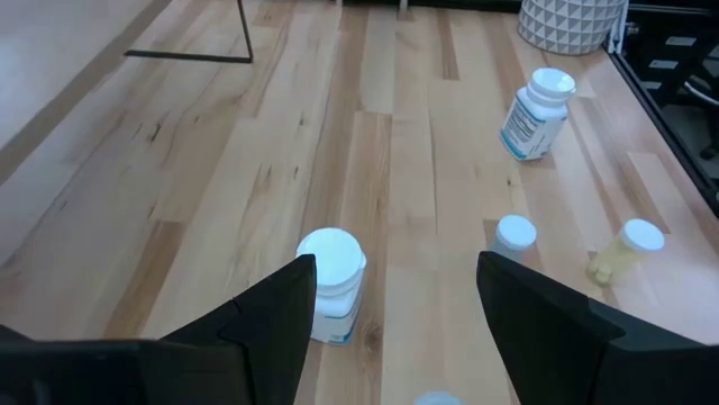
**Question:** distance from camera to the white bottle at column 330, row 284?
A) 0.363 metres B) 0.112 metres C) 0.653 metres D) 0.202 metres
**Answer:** D)

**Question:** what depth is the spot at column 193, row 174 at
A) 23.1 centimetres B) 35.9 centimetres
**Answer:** B)

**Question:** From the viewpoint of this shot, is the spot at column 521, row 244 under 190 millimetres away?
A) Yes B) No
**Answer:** B)

